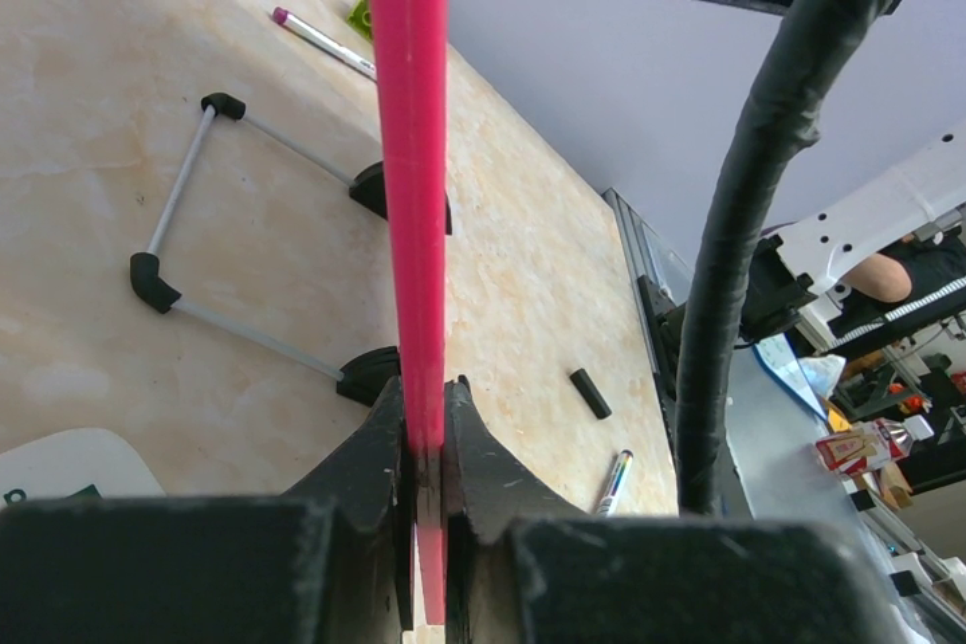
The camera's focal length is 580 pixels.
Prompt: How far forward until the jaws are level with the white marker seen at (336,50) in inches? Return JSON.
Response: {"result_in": 15.2}

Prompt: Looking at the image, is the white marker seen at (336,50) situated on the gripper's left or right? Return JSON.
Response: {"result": "left"}

